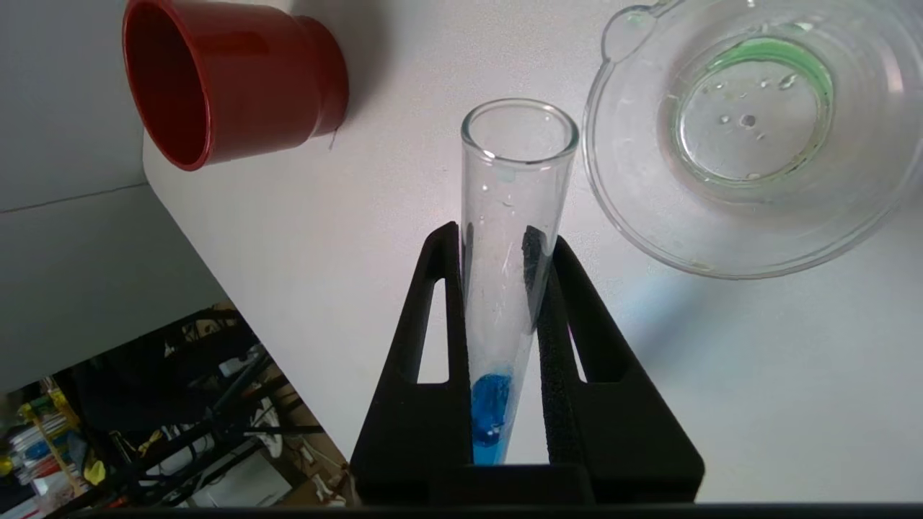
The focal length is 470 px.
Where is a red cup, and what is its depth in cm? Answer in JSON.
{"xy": [235, 67], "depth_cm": 21.5}
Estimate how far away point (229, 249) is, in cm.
44.9
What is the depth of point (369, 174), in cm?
29.7
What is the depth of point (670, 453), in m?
0.068
